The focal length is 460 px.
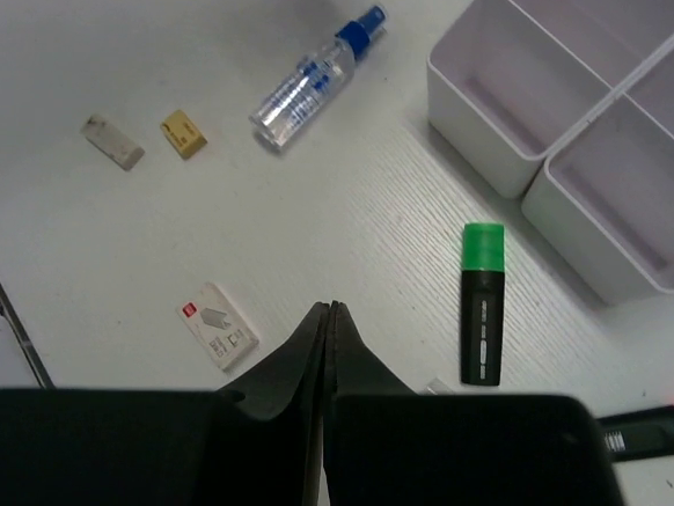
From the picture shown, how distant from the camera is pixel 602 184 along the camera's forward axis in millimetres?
286

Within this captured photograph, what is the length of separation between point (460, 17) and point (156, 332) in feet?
0.960

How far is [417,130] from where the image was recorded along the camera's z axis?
1.104 feet

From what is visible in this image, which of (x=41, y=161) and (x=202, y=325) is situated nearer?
(x=202, y=325)

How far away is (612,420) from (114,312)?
350 mm

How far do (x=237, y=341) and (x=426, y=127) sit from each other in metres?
0.204

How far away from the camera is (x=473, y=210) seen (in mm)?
316

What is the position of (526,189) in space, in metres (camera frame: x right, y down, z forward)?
(0.125, -0.042, 0.296)

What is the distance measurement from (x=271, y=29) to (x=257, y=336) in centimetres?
25.1

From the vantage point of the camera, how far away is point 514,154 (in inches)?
9.89

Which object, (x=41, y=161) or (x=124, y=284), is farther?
(x=41, y=161)

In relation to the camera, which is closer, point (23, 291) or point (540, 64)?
point (540, 64)

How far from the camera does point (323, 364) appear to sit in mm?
95

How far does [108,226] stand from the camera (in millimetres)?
366

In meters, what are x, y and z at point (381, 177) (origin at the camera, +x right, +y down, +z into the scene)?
(0.033, -0.055, 0.333)

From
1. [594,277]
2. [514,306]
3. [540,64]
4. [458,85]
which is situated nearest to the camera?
[540,64]

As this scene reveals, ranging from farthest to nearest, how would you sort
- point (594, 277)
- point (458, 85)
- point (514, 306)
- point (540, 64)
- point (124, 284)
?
1. point (124, 284)
2. point (458, 85)
3. point (514, 306)
4. point (594, 277)
5. point (540, 64)

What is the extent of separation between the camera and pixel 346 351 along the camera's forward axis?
0.099 m

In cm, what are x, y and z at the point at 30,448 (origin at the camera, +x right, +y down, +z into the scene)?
(-2.1, 1.4, 3.1)

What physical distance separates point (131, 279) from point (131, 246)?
0.027 metres

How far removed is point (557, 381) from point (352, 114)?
0.238m

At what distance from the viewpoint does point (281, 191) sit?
0.345 metres

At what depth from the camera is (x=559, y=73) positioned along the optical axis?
0.810 ft
